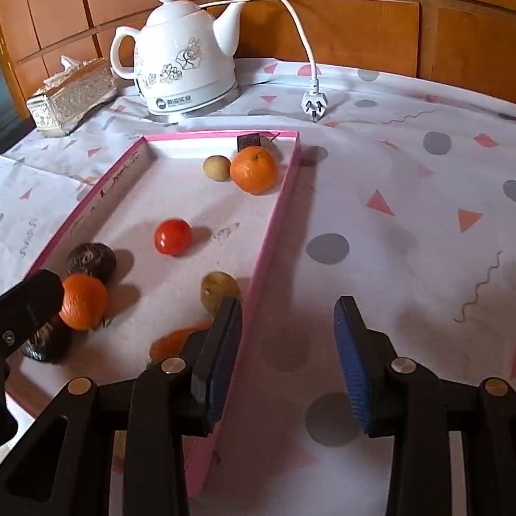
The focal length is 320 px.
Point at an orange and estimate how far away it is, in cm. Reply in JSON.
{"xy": [87, 296], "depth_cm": 17.3}
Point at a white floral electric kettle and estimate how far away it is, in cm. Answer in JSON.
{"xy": [183, 72], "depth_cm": 37.8}
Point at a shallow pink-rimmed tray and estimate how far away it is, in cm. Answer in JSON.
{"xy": [156, 180], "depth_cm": 31.1}
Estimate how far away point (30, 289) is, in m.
0.089
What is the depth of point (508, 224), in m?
0.237
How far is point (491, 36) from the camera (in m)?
0.321
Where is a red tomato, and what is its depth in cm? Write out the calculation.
Pixel: (174, 234)
Endpoints: (169, 254), (177, 218)
Span in pixels = √((177 − 169)² + (254 − 218)²) = 37 px
Real span ≈ 2.7 cm
Distance from the camera = focal length × real span / span in pixels = 320 × 2.7 / 37 = 23.4 cm
